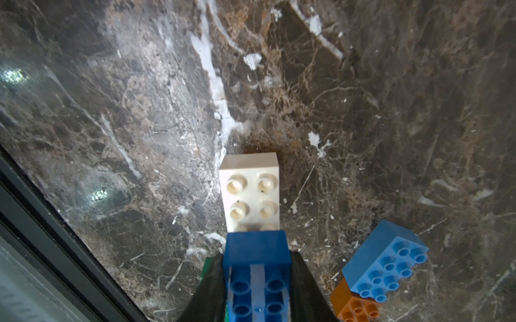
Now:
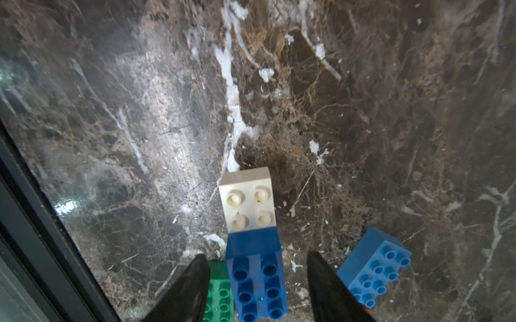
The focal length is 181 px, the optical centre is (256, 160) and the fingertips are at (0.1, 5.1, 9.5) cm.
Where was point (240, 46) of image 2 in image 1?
[218, 30]
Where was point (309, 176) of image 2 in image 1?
[310, 171]
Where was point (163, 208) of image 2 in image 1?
[161, 210]
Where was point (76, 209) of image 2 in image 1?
[80, 215]
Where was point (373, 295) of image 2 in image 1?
[384, 290]
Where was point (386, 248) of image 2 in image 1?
[398, 245]
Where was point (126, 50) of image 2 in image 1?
[96, 49]
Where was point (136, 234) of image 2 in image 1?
[140, 235]
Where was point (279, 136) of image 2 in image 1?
[273, 130]
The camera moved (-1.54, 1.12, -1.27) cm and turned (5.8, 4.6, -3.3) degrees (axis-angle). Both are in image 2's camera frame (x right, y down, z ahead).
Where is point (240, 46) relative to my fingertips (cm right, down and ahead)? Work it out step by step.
Match in image 1: (218, 30)
Lens distortion: small
Corrected for the turn = (218, 30) rotated by (-5.8, -4.6, 3.3) degrees = (212, 52)
Shift in x = 212 - 240 = -28 px
Pixels from centre = 212 - 256 = -44 px
Depth = (focal length * move right - pixels from centre * move ahead) / shift = (181 * (-1.54) - (-44) * (-1.27)) / (-28) = (-278.74 - 55.88) / (-28) = -334.62 / (-28) = 12.0 cm
Right of the camera ≈ -1.1 cm
Down from the camera ≈ -7.1 cm
From the fingertips = (right, down, depth) - fingertips = (-1.1, -7.1, 12.0) - (0.1, 5.1, 9.5) = (-1.2, -12.2, 2.5) cm
Between the fingers? no
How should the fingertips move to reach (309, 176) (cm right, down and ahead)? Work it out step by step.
Match in image 1: (310, 171)
Lens distortion: small
Corrected for the turn = (310, 171) rotated by (-5.8, -4.6, 3.3) degrees = (294, 192)
Shift in y = 192 - 176 = 16 px
Pixels from centre = 192 - 160 = 32 px
Depth = (focal length * move down - pixels from centre * move ahead) / shift = (181 * 1.12 - 32 * (-1.27)) / 16 = (202.72 - (-40.64)) / 16 = 243.36 / 16 = 15.2 cm
Right of the camera ≈ 4.4 cm
Down from the camera ≈ 1.2 cm
From the fingertips = (right, down, depth) - fingertips = (4.4, 1.2, 15.2) - (0.1, 5.1, 9.5) = (4.3, -3.9, 5.7) cm
Between the fingers? no
